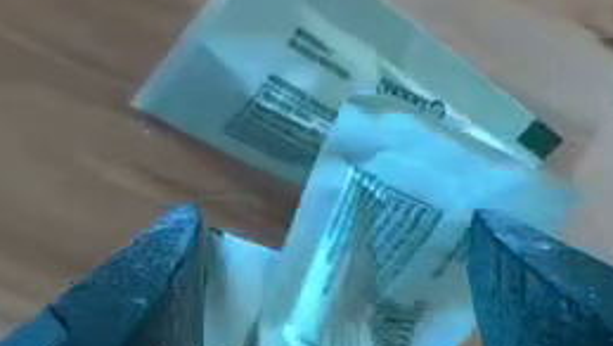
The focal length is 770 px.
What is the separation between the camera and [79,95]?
109mm

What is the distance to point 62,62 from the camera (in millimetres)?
106

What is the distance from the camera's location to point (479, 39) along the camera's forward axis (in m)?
0.120

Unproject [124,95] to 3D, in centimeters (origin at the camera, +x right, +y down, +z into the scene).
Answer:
(-2.7, -1.1, 11.0)

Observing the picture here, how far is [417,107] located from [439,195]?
0.043ft

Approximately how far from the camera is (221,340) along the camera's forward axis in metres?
0.128

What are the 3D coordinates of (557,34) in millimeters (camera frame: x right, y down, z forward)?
(40, -22, 122)

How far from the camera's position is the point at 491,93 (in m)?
0.119

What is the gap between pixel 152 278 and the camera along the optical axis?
0.083 meters

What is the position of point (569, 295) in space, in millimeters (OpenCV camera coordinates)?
(27, 12, 80)

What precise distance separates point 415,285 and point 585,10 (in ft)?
0.167

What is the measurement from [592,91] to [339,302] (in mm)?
55

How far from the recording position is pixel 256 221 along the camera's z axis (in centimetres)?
12.4

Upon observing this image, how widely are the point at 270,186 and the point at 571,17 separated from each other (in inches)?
2.14

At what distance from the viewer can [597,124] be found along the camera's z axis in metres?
0.131

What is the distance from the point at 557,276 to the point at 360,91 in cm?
4.0

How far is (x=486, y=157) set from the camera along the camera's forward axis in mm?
117
